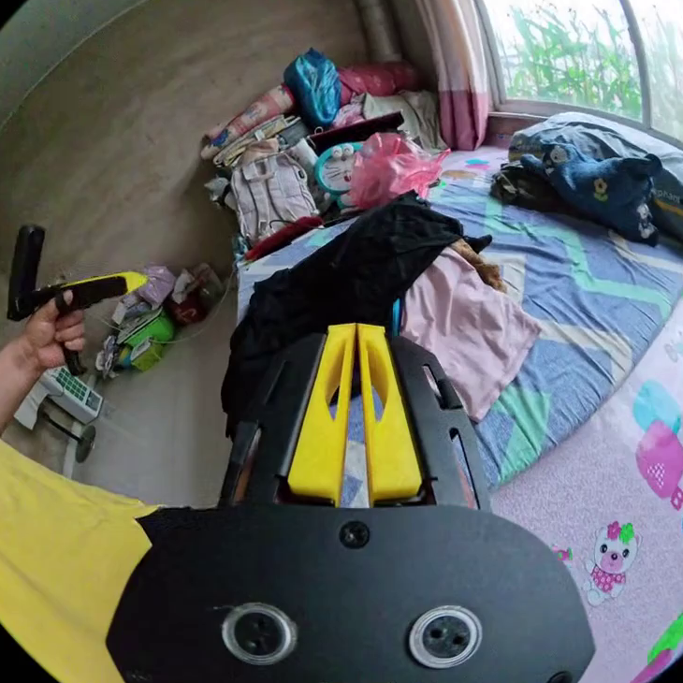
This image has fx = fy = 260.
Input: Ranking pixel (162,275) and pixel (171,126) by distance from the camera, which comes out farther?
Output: pixel (162,275)
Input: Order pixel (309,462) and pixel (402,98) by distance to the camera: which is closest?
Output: pixel (309,462)
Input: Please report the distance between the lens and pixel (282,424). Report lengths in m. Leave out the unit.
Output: 0.07
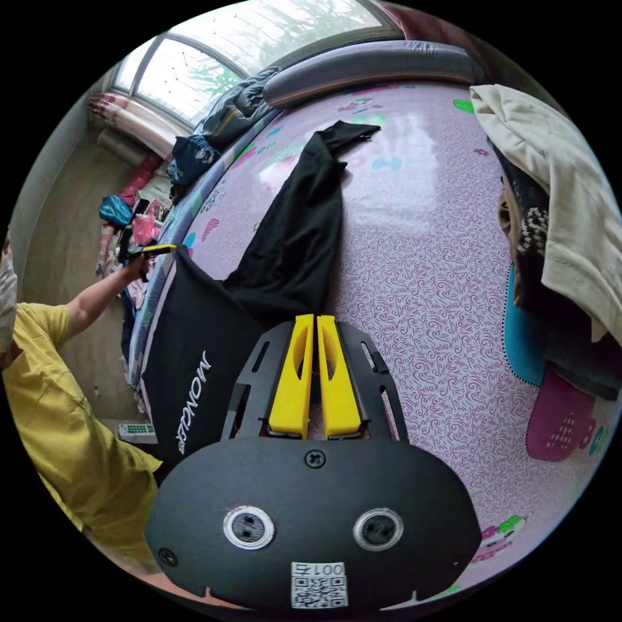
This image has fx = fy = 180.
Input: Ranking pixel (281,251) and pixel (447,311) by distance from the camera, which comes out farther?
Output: pixel (281,251)
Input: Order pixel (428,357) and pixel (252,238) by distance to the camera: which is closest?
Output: pixel (428,357)
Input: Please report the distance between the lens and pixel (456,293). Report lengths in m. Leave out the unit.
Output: 0.16
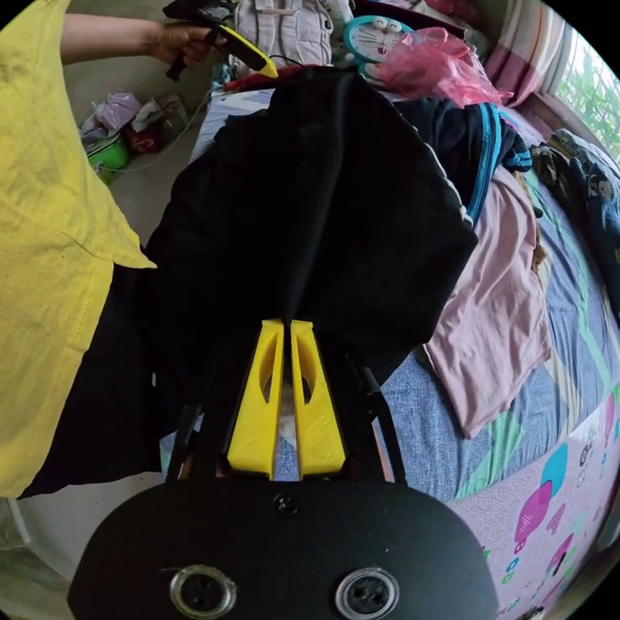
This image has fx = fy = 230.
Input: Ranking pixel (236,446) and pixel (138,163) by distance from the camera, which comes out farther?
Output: pixel (138,163)
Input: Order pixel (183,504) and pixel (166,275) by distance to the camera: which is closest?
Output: pixel (183,504)
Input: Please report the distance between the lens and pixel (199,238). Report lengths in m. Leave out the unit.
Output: 0.21
